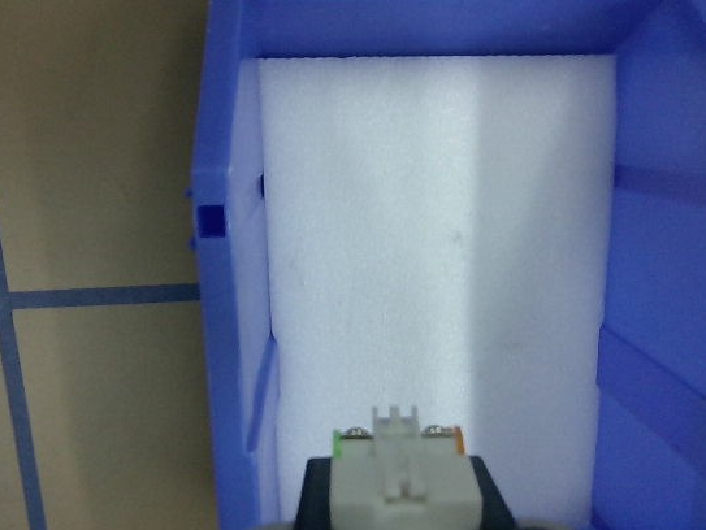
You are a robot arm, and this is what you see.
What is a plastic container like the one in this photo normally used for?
Holding or storing small items
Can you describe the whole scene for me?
The camera looks down into an open blue plastic bin whose bottom is lined with a white, foam-like sheet, and nothing is lying on the sheet. A pale grey and black device, with small bits of green and orange, pokes in at the bottom edge of the view. To the left of the bin is a tan surface marked with dark lines.
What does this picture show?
It shows a view from above into an empty blue bin with a white liner, with part of a grey and black gripper at the bottom edge.
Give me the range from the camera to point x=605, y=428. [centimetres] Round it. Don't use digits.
thirty-three centimetres
